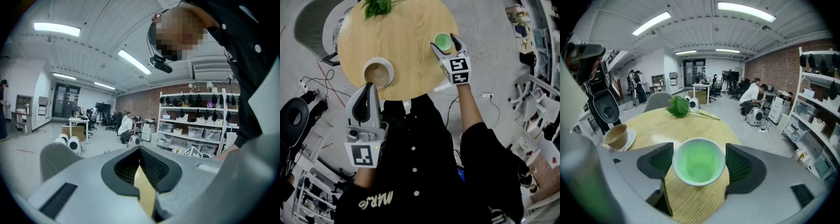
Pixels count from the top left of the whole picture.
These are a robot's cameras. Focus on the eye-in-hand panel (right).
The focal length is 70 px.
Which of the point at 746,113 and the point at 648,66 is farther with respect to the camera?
the point at 648,66

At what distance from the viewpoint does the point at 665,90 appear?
3450 millimetres

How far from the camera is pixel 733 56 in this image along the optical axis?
3.68m

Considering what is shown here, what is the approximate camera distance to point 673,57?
340.5 centimetres

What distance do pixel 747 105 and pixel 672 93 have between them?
4154 millimetres

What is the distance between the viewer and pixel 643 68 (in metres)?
2.97

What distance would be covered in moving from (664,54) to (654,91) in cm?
211.7

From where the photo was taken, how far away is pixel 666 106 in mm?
746

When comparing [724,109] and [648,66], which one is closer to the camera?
[724,109]

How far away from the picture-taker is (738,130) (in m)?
1.33

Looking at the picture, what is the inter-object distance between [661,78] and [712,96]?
9.995 ft

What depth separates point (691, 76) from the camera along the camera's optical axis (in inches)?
199.34

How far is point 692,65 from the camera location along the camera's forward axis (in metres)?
4.69

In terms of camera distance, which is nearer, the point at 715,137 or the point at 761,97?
the point at 715,137

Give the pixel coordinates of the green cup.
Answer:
(698, 161)

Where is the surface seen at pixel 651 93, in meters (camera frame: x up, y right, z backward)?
(1.108, -2.864, -3.430)

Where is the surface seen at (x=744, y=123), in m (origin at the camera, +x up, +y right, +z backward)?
(-0.295, 1.154, -1.559)

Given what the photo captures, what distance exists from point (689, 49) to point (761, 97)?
461.9cm
